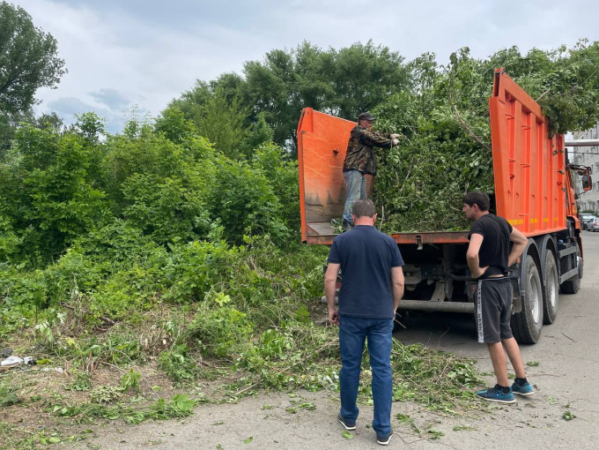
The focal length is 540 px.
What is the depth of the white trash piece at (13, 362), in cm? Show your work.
Edges: (0, 363), (23, 359)
Physical size ≈ 22.1 cm
Size in the image = √((23 − 0)² + (363 − 359)²) = 23 px
Depth = focal length × physical size / size in the image = 540 × 22.1 / 23 = 518.9 cm
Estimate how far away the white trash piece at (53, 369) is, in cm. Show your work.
Edges: (39, 369), (63, 371)
Physical size ≈ 22.3 cm
Size in the image = √((63 − 39)² + (371 − 369)²) = 24 px
Depth = focal length × physical size / size in the image = 540 × 22.3 / 24 = 501.8 cm
